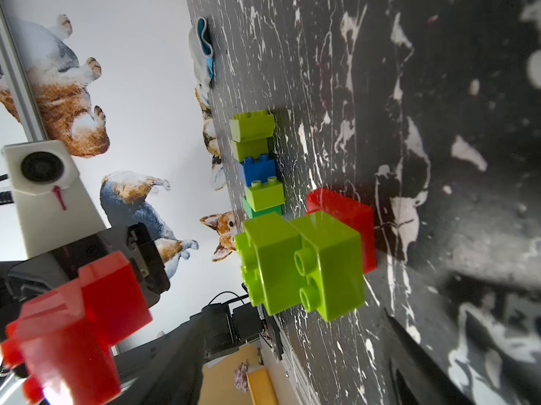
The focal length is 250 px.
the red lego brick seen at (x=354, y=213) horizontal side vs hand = right
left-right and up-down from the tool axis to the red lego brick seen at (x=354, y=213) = right: 0.028 m; up: 0.025 m
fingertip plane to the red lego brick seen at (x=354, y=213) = 0.038 m
